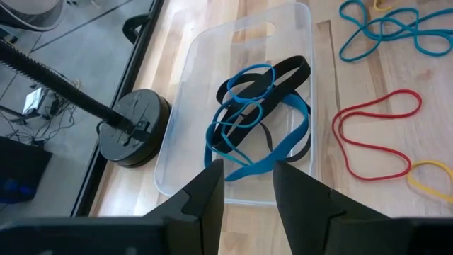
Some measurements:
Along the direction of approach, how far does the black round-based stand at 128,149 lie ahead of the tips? 198 mm
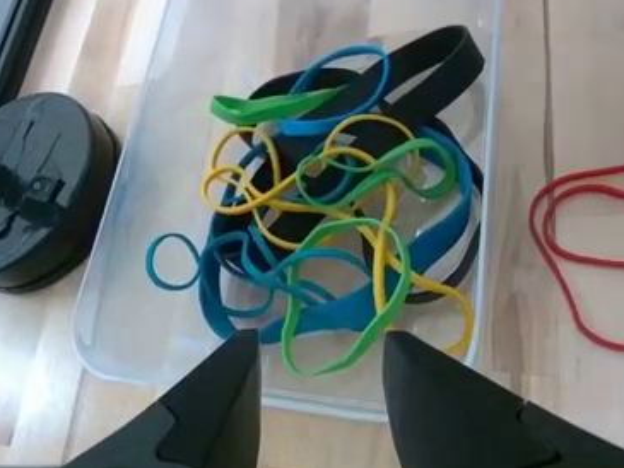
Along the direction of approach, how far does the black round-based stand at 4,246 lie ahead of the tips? 196 mm
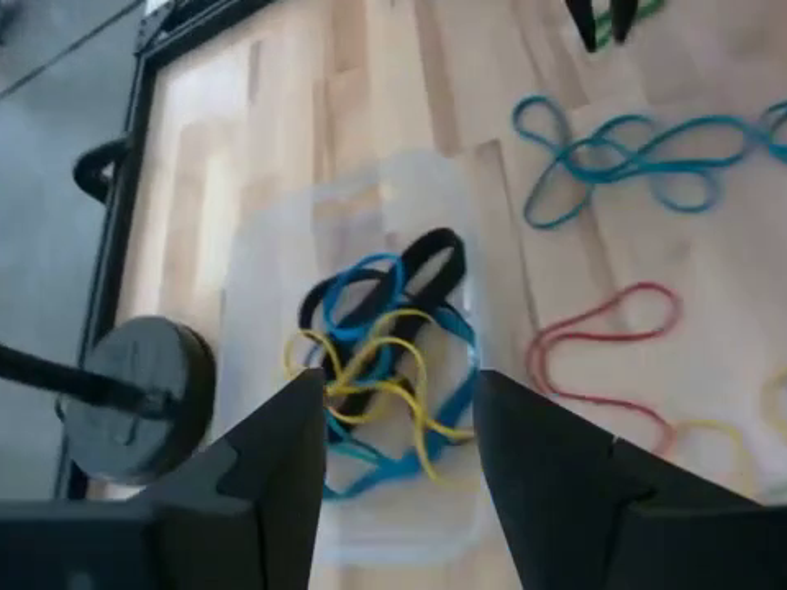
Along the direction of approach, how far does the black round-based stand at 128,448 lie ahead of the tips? 214 mm
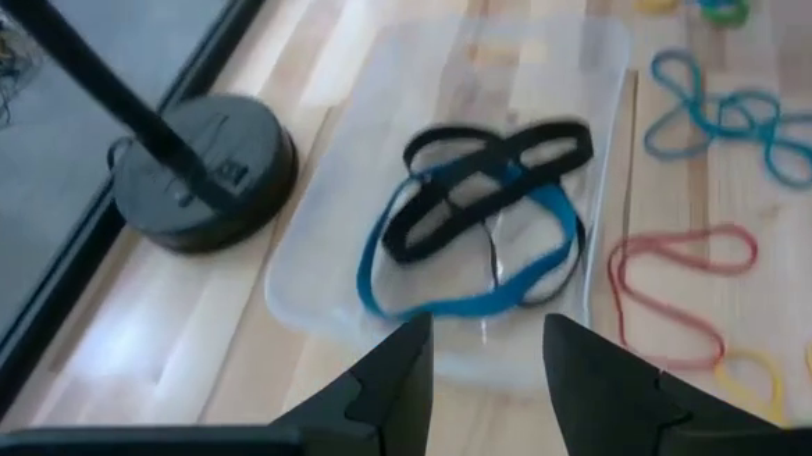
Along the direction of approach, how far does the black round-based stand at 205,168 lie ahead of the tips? 213 mm
